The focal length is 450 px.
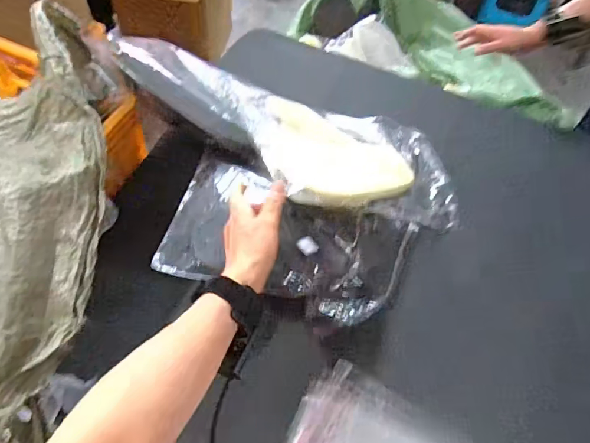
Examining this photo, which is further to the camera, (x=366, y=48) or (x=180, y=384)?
(x=366, y=48)

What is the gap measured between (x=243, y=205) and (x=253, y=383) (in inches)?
8.98

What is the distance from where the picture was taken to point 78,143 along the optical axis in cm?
54.2

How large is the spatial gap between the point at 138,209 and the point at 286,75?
19.35 inches

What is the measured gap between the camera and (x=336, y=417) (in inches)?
21.33

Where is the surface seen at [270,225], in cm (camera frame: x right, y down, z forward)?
(-2.4, 0.4, 44.2)

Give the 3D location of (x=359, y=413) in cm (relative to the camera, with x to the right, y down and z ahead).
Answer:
(7.8, 23.0, 54.5)

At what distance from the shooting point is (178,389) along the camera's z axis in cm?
32.0

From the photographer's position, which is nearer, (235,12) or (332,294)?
(332,294)

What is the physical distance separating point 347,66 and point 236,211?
687 mm

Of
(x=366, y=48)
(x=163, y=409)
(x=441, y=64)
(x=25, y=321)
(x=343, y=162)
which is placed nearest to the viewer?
(x=163, y=409)

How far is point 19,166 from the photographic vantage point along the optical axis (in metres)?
0.497

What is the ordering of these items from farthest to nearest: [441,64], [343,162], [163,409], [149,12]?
[149,12]
[441,64]
[343,162]
[163,409]

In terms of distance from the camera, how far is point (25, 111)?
587mm

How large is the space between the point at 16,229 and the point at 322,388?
1.287 ft

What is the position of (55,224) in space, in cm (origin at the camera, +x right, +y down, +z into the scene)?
(-27.0, 0.3, 50.6)

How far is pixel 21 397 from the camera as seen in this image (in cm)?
44.0

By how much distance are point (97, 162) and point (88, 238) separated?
0.092m

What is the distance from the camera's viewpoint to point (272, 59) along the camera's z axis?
3.389 ft

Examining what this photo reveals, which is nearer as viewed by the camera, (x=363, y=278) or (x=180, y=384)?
(x=180, y=384)

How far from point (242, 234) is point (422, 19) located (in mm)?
1225

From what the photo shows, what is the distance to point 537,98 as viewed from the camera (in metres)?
1.179

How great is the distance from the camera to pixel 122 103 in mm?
658
